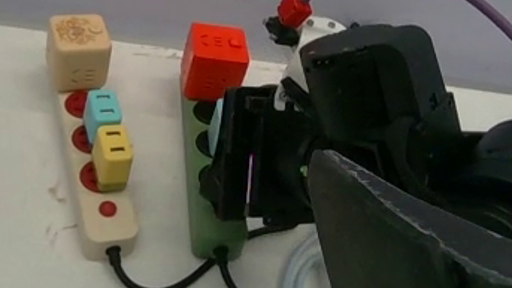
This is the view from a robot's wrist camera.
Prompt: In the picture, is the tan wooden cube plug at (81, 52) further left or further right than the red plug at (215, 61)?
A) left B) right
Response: A

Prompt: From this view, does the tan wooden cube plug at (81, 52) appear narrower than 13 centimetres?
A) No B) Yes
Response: B

